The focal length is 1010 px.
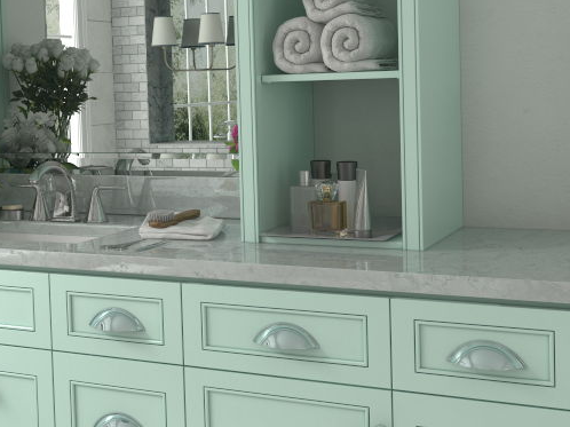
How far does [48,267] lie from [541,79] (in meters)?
1.44

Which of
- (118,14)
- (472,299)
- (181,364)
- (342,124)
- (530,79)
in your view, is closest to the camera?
(472,299)

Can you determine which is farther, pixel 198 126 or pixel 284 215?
pixel 198 126

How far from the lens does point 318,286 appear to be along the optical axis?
246cm

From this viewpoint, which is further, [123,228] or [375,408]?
[123,228]

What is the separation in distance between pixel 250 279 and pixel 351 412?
39 centimetres

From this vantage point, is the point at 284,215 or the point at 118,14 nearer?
the point at 284,215

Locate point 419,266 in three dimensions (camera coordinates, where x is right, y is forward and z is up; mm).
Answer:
(306, 2398, -119)

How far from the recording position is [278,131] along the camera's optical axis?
2.88m

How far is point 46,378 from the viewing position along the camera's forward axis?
2.75m

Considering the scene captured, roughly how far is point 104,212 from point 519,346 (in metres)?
1.49

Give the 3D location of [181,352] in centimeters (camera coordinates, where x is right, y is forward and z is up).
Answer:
(-26, 258, -35)

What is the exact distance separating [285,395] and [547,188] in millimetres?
976

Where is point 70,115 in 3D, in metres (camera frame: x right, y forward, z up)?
(-0.75, 3.47, 0.34)

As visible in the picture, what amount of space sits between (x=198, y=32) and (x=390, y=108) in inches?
26.7

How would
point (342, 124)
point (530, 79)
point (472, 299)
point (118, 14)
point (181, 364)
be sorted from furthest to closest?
point (118, 14)
point (342, 124)
point (530, 79)
point (181, 364)
point (472, 299)

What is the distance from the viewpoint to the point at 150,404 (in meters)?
2.64

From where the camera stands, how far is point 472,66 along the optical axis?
2.93 metres

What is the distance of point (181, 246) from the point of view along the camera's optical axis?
2.73 metres

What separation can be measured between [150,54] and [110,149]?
1.18 feet

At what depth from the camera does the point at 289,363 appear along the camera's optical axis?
8.09 feet

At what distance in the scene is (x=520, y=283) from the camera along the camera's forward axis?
2.23 metres

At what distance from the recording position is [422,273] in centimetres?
231
